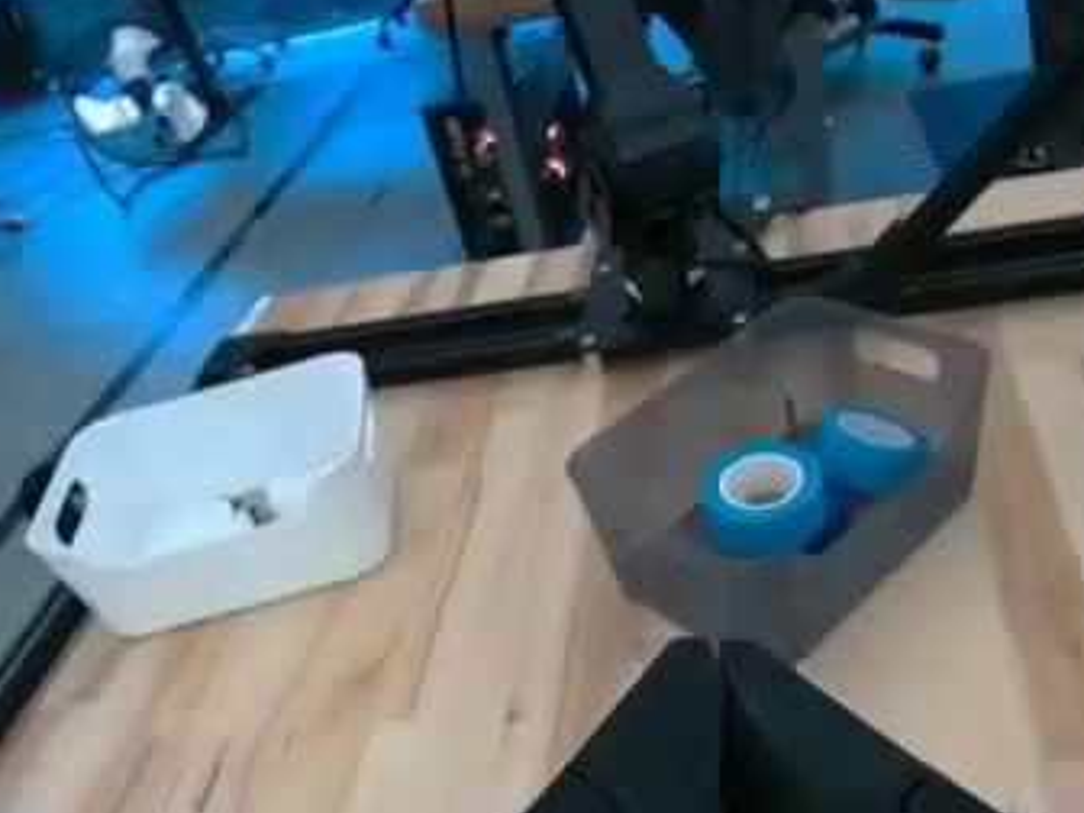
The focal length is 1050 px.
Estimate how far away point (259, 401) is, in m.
0.67
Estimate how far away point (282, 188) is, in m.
3.87
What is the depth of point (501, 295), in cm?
85.8
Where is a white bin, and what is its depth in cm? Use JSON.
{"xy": [217, 501], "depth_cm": 69.5}
